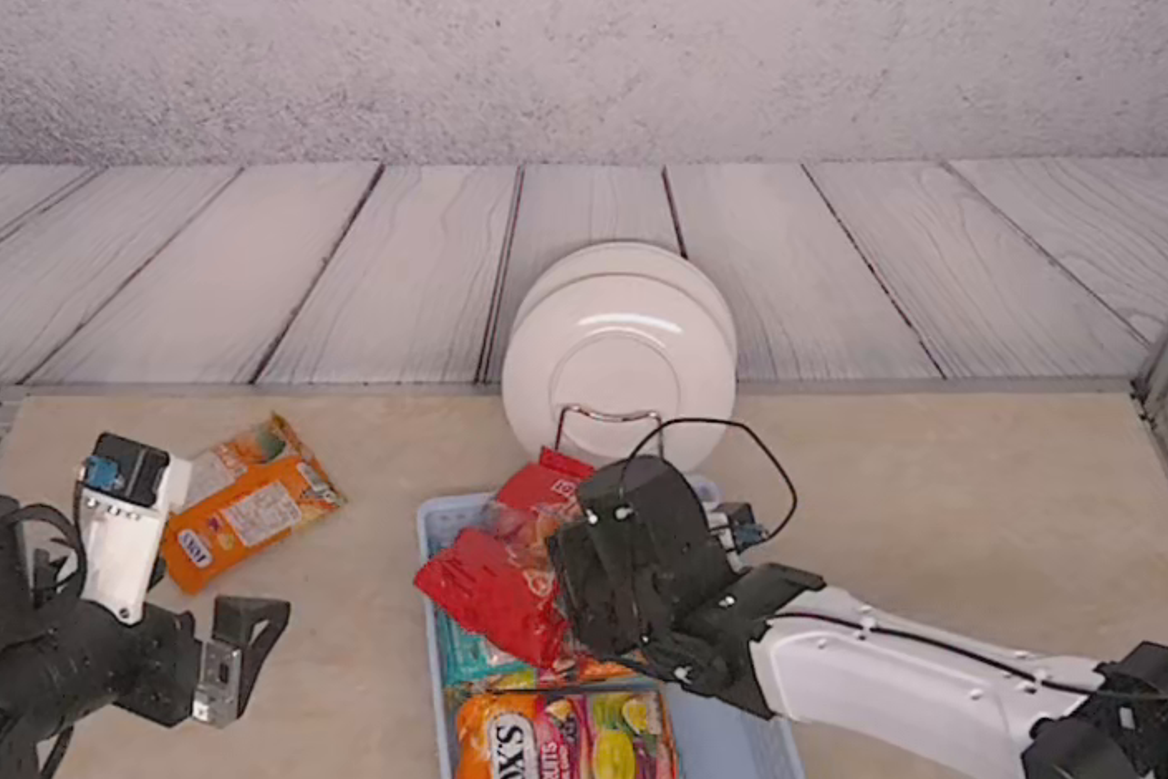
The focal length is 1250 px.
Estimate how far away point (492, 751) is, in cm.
91.4
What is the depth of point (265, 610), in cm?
68.7
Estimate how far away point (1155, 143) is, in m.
1.07
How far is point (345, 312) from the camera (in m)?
1.20
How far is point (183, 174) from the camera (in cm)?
108.5
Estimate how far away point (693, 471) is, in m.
1.08
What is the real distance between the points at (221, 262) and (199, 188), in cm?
7.9
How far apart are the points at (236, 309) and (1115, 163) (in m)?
0.80
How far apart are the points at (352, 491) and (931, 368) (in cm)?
59.8
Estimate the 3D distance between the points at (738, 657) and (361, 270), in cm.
62.4
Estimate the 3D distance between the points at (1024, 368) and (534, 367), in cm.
54.4
